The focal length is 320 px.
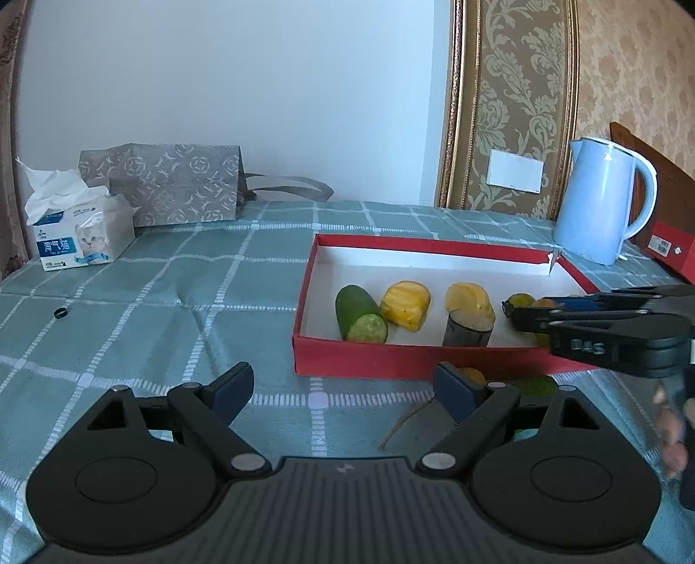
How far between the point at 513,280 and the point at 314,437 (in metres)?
0.306

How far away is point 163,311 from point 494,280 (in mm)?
359

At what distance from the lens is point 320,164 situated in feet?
2.445

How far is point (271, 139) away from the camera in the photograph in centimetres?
70.1

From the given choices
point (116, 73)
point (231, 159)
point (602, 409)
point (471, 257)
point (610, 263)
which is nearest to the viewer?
point (602, 409)

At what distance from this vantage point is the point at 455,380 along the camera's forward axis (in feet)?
0.363

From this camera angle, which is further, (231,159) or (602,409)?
(231,159)

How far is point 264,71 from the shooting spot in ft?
2.029

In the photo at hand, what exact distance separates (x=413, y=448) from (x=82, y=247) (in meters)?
0.430

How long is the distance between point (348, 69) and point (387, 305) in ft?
2.129

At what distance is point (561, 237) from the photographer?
1.744 feet

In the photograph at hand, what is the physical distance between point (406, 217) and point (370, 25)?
0.504 metres

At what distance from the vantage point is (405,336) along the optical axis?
25.9cm

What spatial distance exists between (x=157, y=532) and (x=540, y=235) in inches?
27.39

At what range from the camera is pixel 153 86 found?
583 mm

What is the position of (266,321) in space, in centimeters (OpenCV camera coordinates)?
(-6.6, 2.7, 26.9)

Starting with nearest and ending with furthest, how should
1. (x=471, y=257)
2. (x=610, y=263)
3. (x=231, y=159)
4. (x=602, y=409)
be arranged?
(x=602, y=409) → (x=471, y=257) → (x=231, y=159) → (x=610, y=263)

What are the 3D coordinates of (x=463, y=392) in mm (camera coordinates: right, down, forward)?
(41, 36, 103)

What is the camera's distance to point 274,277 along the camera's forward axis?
0.337m

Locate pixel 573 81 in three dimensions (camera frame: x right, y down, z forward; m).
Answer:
(0.627, -0.572, 0.584)

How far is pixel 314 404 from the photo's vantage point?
0.197 m

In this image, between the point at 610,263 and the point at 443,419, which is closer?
the point at 443,419
